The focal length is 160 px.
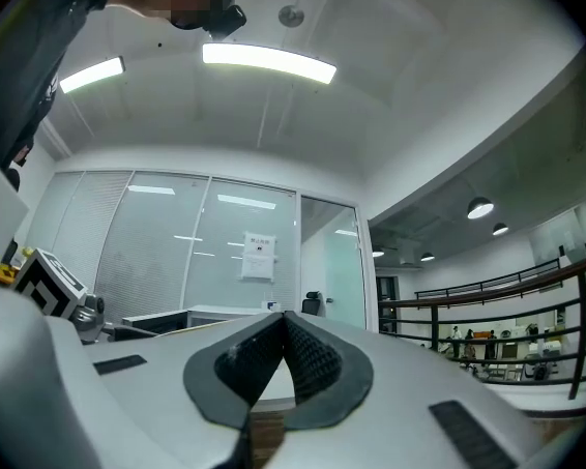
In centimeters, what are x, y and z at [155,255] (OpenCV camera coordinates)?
(-133.6, 20.4, 121.6)

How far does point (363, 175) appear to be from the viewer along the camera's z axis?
2354mm

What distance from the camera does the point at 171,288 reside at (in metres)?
1.176

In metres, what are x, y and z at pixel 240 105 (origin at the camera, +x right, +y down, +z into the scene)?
(-0.715, -1.832, 1.769)

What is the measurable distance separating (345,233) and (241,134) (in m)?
2.122

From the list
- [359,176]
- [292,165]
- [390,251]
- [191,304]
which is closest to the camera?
[191,304]

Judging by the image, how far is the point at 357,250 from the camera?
2.005 metres

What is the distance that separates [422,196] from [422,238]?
3.851 m

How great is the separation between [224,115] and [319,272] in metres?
2.728

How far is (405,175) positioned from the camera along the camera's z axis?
158.6cm

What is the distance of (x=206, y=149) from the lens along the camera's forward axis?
1775 mm

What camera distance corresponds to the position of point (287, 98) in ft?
5.575

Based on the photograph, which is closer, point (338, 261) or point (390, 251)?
point (338, 261)

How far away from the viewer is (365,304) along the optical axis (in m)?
1.724

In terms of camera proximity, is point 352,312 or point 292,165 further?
point 292,165

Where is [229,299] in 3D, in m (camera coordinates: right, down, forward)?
(-0.582, 0.603, 1.316)

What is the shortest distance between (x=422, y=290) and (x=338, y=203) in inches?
194.40

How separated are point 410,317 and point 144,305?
6926 mm

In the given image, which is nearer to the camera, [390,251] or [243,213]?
[243,213]

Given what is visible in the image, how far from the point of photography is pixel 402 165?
1.627 meters

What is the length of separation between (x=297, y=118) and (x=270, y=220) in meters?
1.661

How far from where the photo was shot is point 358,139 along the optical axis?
234.4 cm

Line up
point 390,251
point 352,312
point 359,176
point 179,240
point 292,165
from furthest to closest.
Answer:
point 390,251 > point 359,176 > point 292,165 > point 352,312 > point 179,240
